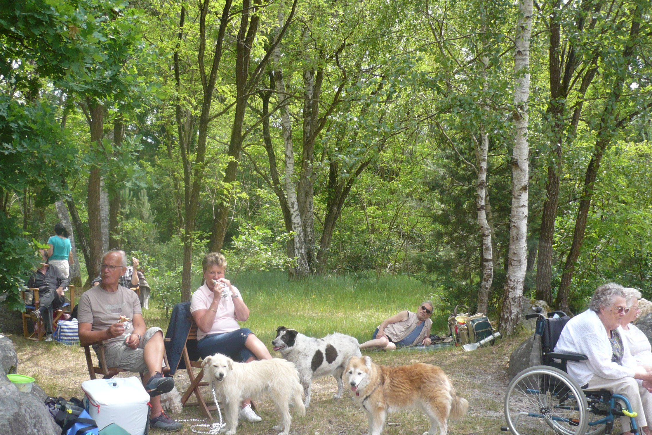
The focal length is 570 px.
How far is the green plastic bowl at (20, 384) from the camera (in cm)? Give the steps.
Edge pixels: (6, 375), (34, 381)
Actual size ≈ 19.7 cm
Apparent size = √((34 − 6)² + (381 − 375)²) = 29 px
Depth = focal length × actual size ÷ apparent size = 570 × 19.7 ÷ 29 = 387.2 cm
